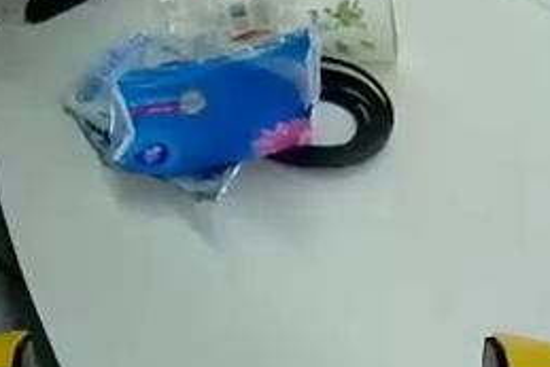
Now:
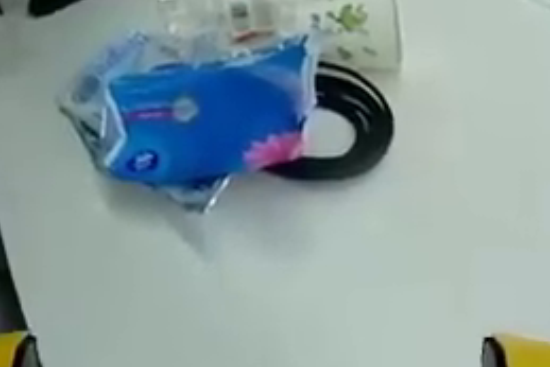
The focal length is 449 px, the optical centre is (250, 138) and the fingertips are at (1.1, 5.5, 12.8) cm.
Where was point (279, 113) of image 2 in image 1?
[286, 102]
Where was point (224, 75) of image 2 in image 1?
[229, 69]
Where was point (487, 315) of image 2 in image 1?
[484, 309]
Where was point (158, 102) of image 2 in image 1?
[166, 97]
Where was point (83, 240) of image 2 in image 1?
[94, 233]
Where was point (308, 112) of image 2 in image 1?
[314, 101]
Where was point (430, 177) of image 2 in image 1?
[427, 169]
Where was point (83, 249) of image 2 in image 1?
[94, 242]
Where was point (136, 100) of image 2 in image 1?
[145, 95]
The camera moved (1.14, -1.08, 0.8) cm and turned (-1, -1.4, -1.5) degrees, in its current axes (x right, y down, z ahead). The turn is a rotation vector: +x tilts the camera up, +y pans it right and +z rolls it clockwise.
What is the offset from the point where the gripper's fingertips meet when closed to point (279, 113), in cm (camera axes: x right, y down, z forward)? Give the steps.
Match in image 1: (286, 102)
Lens distortion: small
With the camera's turn undone = (286, 102) rotated by (1, 1.4, 1.5) degrees = (298, 95)
Disparity in x = 298 - 279 = 19 px
Pixels from centre = 298 - 250 = 48 px
Depth = (focal length · move right - pixels from centre · move ahead) / disparity = (449 · 1.14 - 48 · 0.8) / 19 = (511.86 - 38.4) / 19 = 473.46 / 19 = 24.9 cm
Right of the camera = (x - centre x) · depth / focal length = (279 - 250) · 24.9 / 449 = 1.6 cm
Down from the camera = (y - centre y) · depth / focal length = (113 - 138) · 24.9 / 449 = -1.4 cm
Offset = (right, down, depth) - fingertips = (1.6, -1.4, 24.9) - (1.1, 5.5, 12.8) = (0.5, -6.9, 12.1) cm
If I closed now, would that point be between the fingertips? no
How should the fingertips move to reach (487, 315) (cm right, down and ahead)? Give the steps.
Match in image 1: (484, 309)
Lens distortion: too large to triangulate
Estimated depth ≈ 20.4 cm
Right of the camera ≈ 12.8 cm
Down from the camera ≈ 9.5 cm
Offset = (right, down, depth) - fingertips = (12.8, 9.5, 20.4) - (1.1, 5.5, 12.8) = (11.7, 4.0, 7.6) cm
If I closed now, would that point be between the fingertips? no
